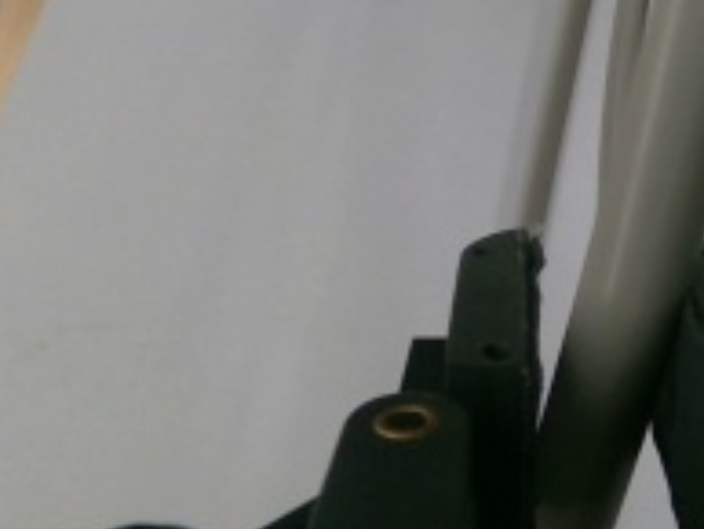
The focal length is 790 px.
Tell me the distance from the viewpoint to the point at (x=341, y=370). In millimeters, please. About 241 millimeters.
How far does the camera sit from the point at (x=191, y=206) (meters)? It's roughly 0.31 meters from the lens.
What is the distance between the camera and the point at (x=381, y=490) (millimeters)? That's 65 millimeters.
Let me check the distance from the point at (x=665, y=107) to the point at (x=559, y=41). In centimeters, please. About 17 centimeters, straight-line.
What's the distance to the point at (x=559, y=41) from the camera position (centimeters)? Roughly 23 centimeters from the viewpoint.
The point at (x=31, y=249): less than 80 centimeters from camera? Yep.
